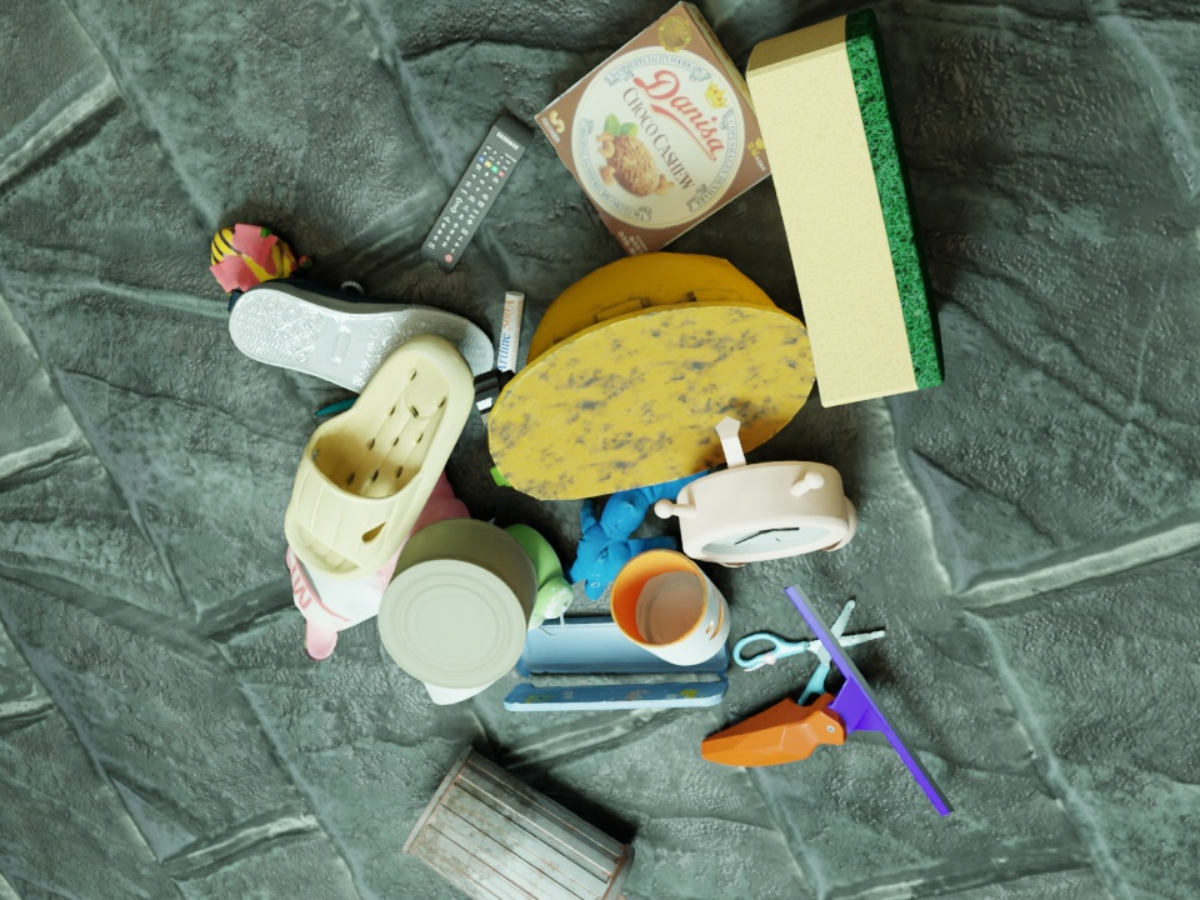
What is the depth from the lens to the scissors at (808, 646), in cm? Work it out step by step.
Opposite edges: (731, 655), (885, 633)
True size across the view ≈ 13.9 cm
Size in pixels = √((885 - 731)² + (655 - 633)²) = 156 px
Focal length ≈ 1150 px
Depth = focal length · true size / size in pixels = 1150 · 13.9 / 156 = 102.5 cm
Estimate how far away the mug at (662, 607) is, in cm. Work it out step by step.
Opposite edges: (610, 607), (728, 608)
True size across the view ≈ 10.0 cm
Size in pixels = √((728 - 610)² + (608 - 607)²) = 118 px
Depth = focal length · true size / size in pixels = 1150 · 10.0 / 118 = 97.5 cm
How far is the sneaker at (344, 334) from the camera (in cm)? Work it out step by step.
Opposite edges: (229, 314), (492, 368)
True size across the view ≈ 23.7 cm
Size in pixels = √((492 - 229)² + (368 - 314)²) = 268 px
Depth = focal length · true size / size in pixels = 1150 · 23.7 / 268 = 101.7 cm
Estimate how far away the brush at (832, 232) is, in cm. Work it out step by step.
Opposite edges: (805, 27), (880, 396)
True size across the view ≈ 26.1 cm
Size in pixels = √((880 - 805)² + (396 - 27)²) = 377 px
Depth = focal length · true size / size in pixels = 1150 · 26.1 / 377 = 79.6 cm
